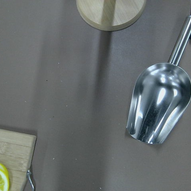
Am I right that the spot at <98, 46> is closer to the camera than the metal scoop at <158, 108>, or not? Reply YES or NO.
NO
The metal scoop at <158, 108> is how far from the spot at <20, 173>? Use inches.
11in
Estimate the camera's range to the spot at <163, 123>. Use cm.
32cm
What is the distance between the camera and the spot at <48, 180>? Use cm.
35cm
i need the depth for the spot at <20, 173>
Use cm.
34cm
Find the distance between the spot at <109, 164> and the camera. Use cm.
34cm
